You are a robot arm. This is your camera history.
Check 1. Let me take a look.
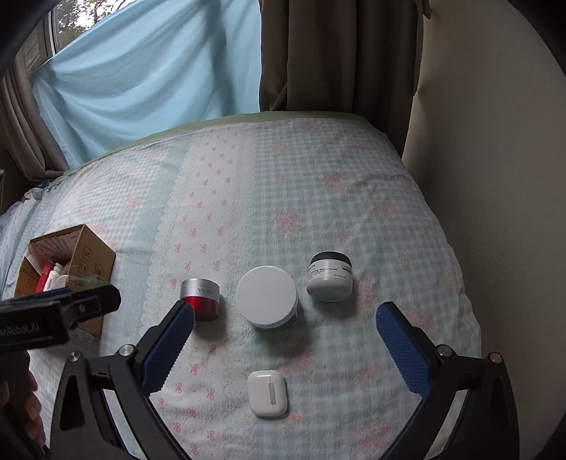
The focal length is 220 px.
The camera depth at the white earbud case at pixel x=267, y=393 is 19.7 cm.
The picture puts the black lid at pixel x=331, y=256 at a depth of 24.7 cm.
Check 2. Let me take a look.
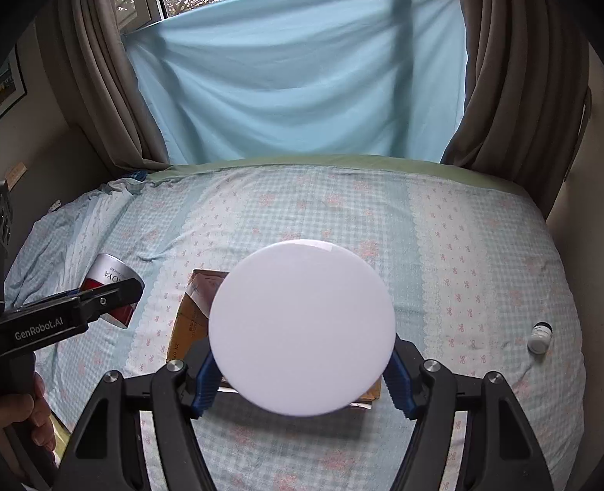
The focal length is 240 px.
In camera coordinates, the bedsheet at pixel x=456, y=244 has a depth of 44.5 cm.
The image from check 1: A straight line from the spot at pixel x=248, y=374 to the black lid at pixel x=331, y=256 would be 17.3 cm long.
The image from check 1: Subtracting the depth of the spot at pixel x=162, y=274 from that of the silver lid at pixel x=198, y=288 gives -6.0 cm.
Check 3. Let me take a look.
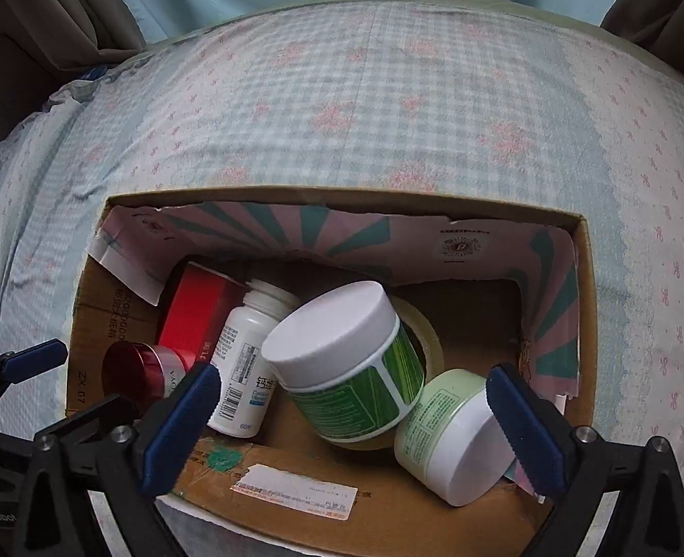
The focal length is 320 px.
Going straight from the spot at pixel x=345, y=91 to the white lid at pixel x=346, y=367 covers 28.2 cm.
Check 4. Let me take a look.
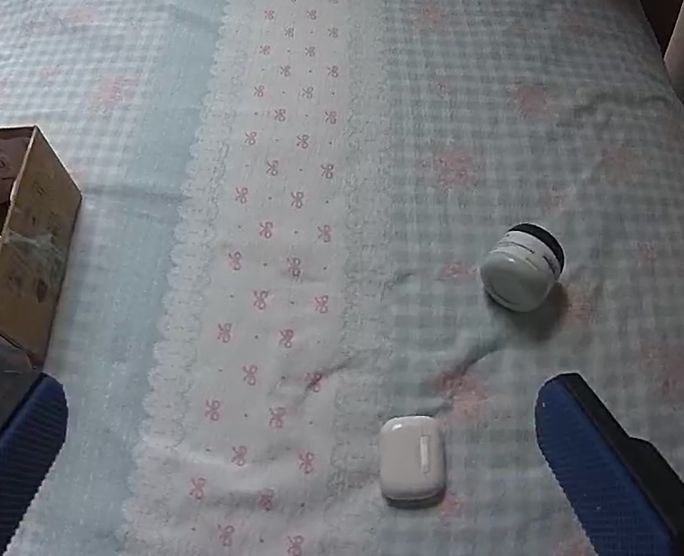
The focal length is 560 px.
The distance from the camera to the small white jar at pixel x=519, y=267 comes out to 37.7 cm.
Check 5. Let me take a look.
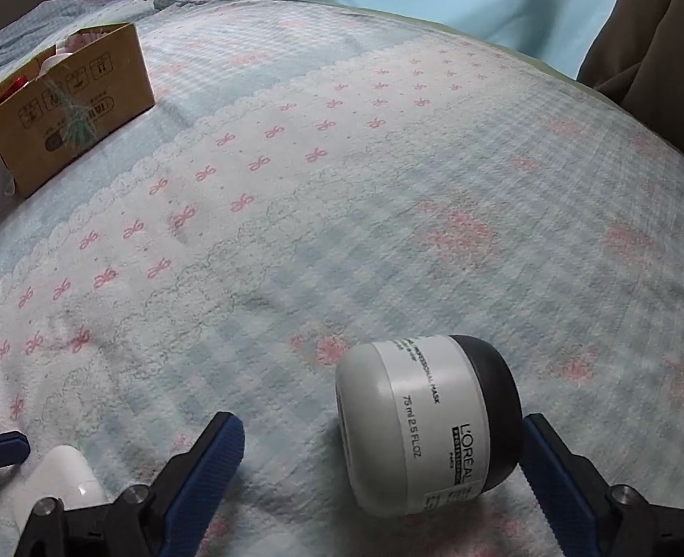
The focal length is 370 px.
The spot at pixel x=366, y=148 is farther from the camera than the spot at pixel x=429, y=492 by 15.9 cm.
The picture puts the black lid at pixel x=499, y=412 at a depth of 8.4 cm.
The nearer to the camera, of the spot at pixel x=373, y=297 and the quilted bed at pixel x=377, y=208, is the spot at pixel x=373, y=297.
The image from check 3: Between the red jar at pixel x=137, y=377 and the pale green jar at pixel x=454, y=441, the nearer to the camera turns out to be the pale green jar.
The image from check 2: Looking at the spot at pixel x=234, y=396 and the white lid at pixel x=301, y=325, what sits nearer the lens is the white lid at pixel x=301, y=325.
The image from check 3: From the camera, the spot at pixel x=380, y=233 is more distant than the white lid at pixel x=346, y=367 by 2.9 cm.
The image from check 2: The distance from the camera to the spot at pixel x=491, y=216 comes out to 47.0 cm.
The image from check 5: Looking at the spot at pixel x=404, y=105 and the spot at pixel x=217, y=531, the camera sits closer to the spot at pixel x=217, y=531.
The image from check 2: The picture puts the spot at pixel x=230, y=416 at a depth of 31.0 cm.
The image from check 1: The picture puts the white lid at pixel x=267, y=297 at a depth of 22.3 cm.
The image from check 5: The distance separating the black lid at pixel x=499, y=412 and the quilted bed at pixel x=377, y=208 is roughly 13.8 cm.
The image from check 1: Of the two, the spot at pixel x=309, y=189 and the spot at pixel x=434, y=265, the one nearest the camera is the spot at pixel x=434, y=265.
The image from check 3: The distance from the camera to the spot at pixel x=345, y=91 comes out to 29.0 cm.
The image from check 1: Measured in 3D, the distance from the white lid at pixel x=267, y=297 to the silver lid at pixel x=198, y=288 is 8.7 cm.
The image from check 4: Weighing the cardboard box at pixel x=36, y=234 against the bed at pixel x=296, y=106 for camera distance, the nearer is the cardboard box.
